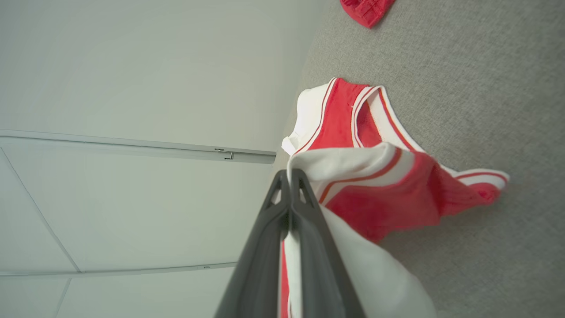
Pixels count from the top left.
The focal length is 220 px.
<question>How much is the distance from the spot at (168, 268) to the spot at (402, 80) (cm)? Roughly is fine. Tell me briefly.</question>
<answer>Looks like 133 cm.</answer>
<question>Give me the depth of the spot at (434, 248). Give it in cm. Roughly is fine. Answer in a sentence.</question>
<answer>I'd say 17 cm.</answer>
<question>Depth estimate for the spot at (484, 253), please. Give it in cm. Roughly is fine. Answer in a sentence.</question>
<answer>It's roughly 14 cm from the lens.</answer>
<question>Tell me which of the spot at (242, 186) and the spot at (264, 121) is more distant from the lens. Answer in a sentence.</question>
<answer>That's the spot at (242, 186).</answer>
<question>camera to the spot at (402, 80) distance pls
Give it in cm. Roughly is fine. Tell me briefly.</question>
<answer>19 cm.</answer>
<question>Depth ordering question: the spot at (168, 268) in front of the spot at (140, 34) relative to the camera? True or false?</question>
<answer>False.</answer>
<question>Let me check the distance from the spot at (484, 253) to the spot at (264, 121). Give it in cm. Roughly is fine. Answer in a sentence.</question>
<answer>The distance is about 72 cm.</answer>
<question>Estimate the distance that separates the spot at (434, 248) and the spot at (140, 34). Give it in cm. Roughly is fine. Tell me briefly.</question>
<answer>73 cm or so.</answer>
